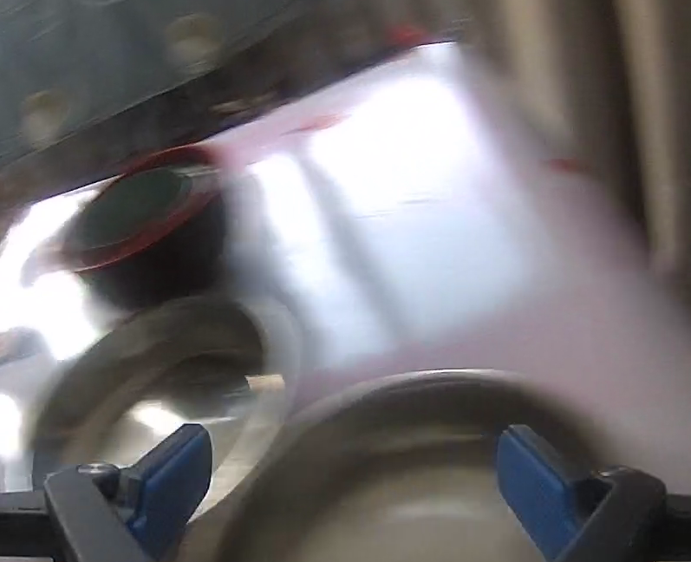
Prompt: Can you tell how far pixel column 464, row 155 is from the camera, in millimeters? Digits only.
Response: 560

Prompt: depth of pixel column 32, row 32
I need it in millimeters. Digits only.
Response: 1974

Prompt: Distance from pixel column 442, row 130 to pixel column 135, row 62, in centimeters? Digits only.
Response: 160.0

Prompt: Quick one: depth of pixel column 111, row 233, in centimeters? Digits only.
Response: 48.6

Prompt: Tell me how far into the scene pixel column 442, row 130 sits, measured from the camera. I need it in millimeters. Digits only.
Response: 607

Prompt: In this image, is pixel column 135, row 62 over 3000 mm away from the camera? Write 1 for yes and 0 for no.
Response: 0

